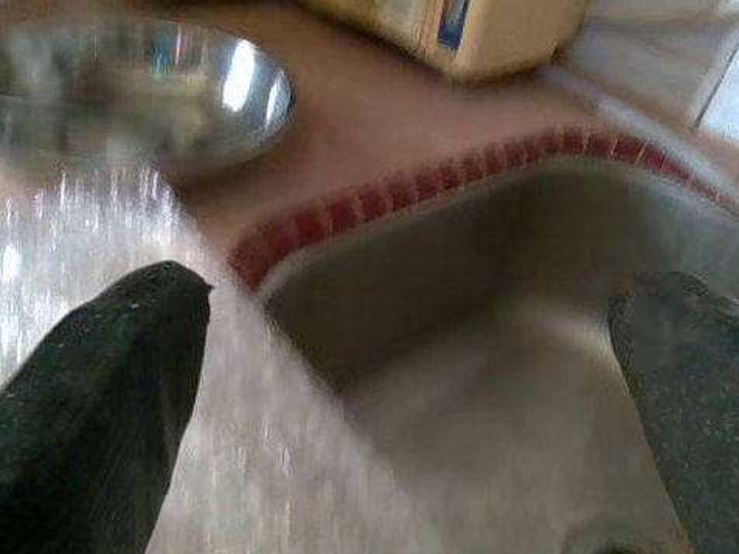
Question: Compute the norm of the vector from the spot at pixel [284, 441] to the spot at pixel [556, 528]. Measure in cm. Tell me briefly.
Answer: 26.7 cm or so.

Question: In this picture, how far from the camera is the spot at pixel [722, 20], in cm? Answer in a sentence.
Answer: That's 42.1 cm.

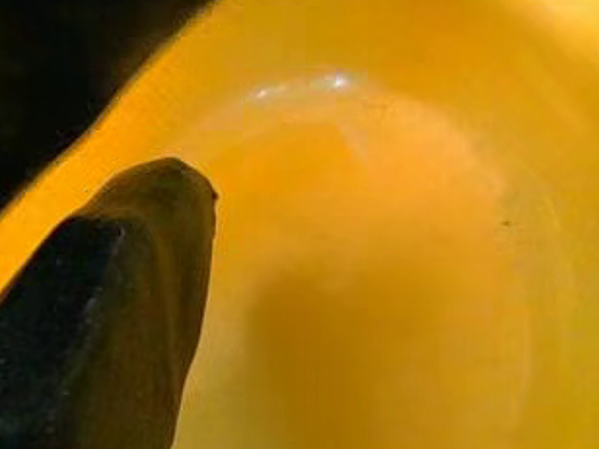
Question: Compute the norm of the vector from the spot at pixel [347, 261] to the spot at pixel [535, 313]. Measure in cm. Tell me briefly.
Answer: 3.2 cm or so.

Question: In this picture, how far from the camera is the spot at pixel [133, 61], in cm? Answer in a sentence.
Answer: That's 7.1 cm.

